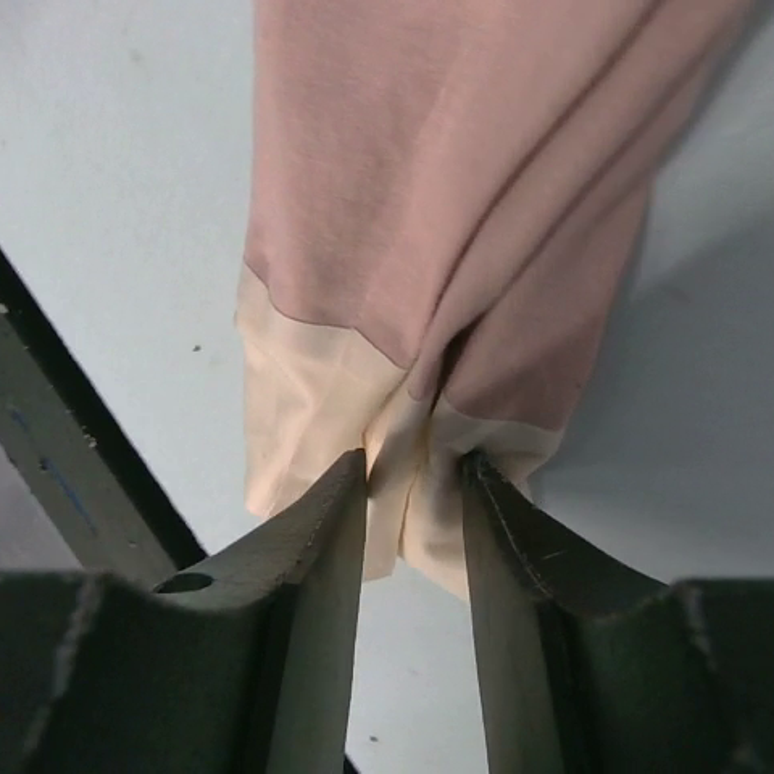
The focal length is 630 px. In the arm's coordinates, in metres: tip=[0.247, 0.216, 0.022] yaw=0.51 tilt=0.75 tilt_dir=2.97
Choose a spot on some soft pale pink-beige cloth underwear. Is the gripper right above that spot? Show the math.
Soft pale pink-beige cloth underwear: at (460, 153)
Where the gripper would land: (413, 462)
Offset right in the picture ≈ 0.012 m
Offset up in the picture ≈ 0.069 m
Picture right, in the arm's axes = (cos(yaw), sin(yaw)) = (cos(0.51), sin(0.51)) = (0.873, 0.488)
Picture up, in the arm's axes = (-sin(yaw), cos(yaw)) = (-0.488, 0.873)
Move = offset right × picture right + offset up × picture up = 0.012 × (0.873, 0.488) + 0.069 × (-0.488, 0.873) = (-0.023, 0.066) m
Target = tip + move = (0.247, 0.216) + (-0.023, 0.066) = (0.224, 0.282) m
Distance to move = √((-0.023)² + 0.066²) = 0.070 m
Lined up (within 0.02 m)? 0.070 ≥ 0.02, so no
